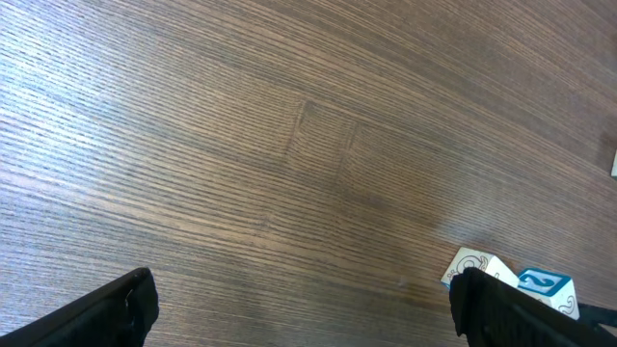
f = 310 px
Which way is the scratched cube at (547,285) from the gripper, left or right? right
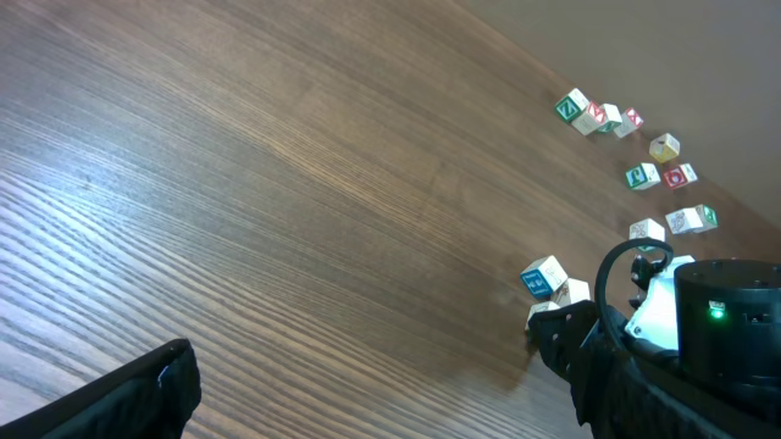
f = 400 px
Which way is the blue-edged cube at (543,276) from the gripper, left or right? right
